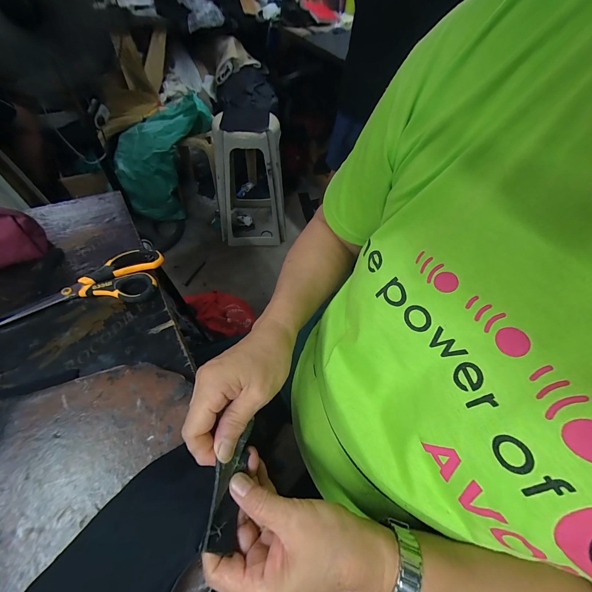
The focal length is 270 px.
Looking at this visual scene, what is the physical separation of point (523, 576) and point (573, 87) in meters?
0.30

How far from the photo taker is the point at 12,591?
0.630 feet

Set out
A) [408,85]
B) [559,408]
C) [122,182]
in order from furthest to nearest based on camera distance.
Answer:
1. [122,182]
2. [408,85]
3. [559,408]

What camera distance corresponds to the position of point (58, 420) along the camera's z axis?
0.26 m

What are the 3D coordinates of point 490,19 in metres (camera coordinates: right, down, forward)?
(0.110, -0.156, 0.154)

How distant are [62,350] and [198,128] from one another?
1.24 metres

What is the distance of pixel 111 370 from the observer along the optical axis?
0.29m

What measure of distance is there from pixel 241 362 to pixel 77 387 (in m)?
0.19

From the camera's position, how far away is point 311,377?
1.137 feet

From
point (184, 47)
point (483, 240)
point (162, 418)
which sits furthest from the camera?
point (184, 47)

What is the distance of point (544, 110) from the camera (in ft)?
0.46

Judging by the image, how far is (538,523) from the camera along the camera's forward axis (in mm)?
148

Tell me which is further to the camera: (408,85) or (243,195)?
(243,195)

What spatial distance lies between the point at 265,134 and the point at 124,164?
0.81 metres

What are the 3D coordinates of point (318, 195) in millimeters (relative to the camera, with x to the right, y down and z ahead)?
(136, -623, 1690)

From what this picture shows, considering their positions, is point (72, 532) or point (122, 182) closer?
point (72, 532)

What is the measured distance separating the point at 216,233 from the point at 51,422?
1408mm

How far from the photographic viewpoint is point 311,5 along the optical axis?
117.2 centimetres

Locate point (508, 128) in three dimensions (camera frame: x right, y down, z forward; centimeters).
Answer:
(11.8, -9.3, 15.2)

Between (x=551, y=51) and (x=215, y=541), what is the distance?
0.36m

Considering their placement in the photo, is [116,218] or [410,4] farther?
[410,4]

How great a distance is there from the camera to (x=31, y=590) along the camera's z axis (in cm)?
18.1

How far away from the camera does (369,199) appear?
0.26m
